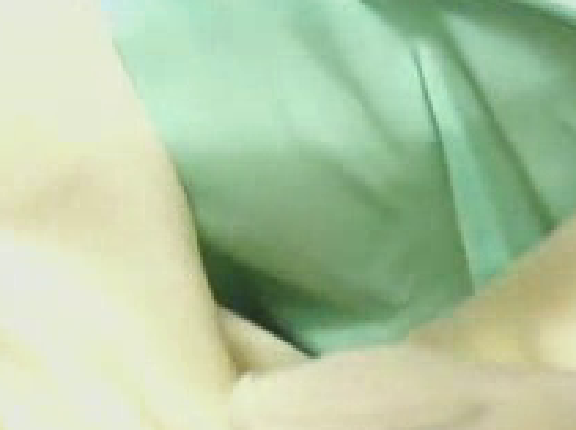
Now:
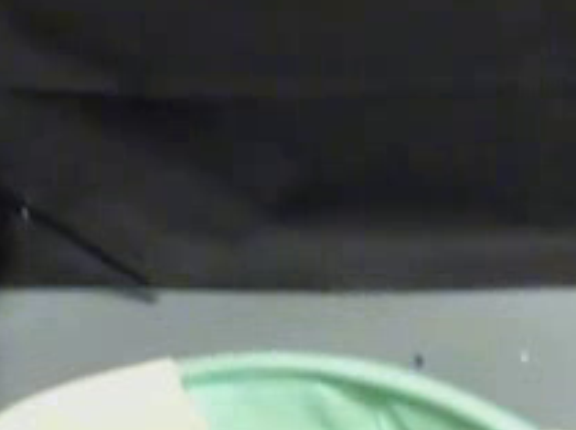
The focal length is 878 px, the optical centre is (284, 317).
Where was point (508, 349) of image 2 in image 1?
hidden
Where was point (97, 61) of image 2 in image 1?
out of view
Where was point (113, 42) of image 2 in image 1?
out of view
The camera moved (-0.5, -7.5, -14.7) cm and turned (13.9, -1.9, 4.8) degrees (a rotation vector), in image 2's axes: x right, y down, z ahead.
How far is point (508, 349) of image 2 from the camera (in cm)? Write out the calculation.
In image 1: hidden, so can't triangulate
Estimated depth ≈ 97.6 cm
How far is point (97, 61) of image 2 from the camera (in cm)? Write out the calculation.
In image 1: out of view, so can't triangulate
Estimated depth ≈ 84.1 cm
